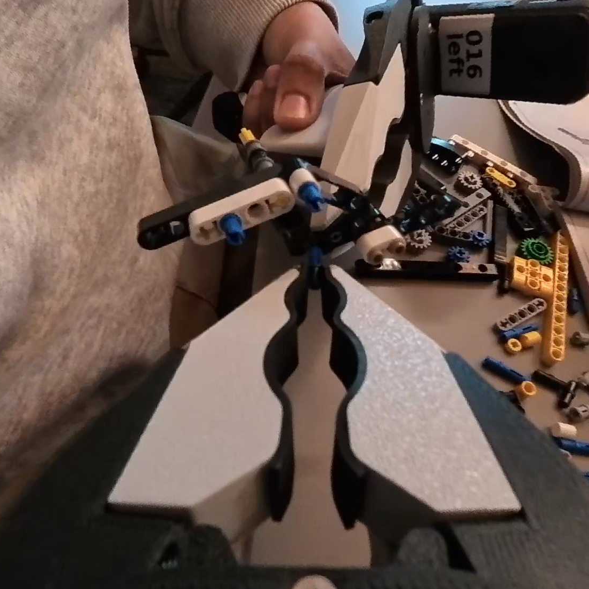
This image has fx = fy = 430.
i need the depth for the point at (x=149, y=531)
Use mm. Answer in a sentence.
Seen from the camera, the point at (x=149, y=531) lies at a depth of 61 millimetres.
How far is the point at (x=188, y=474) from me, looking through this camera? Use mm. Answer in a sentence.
By my estimate, the point at (x=188, y=474) is 69 millimetres from the camera.
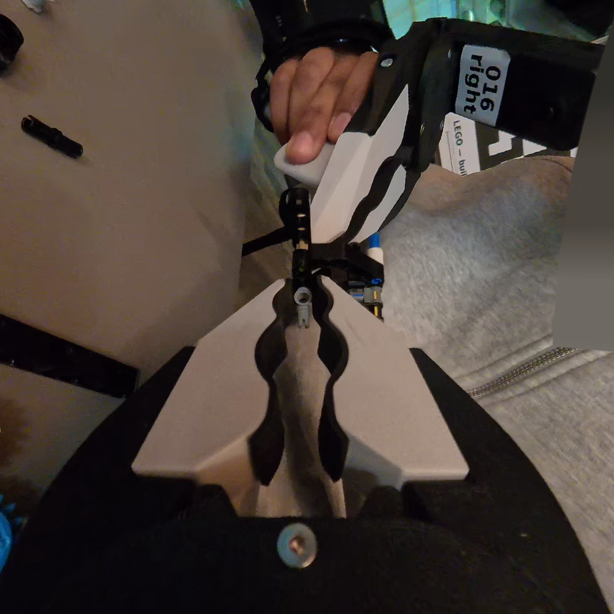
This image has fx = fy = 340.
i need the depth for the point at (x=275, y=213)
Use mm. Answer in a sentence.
Seen from the camera, the point at (x=275, y=213) lies at a depth of 304 millimetres.
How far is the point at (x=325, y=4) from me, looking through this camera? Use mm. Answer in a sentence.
By my estimate, the point at (x=325, y=4) is 1865 millimetres from the camera.
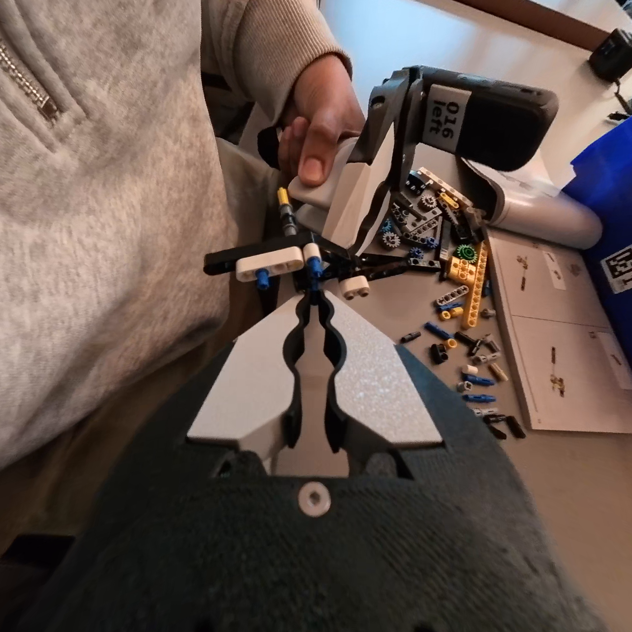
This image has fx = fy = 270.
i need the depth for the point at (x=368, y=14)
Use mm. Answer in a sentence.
Seen from the camera, the point at (x=368, y=14) lies at a depth of 423 millimetres.
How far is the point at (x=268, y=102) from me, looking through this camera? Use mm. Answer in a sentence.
By my estimate, the point at (x=268, y=102) is 219 millimetres from the camera.
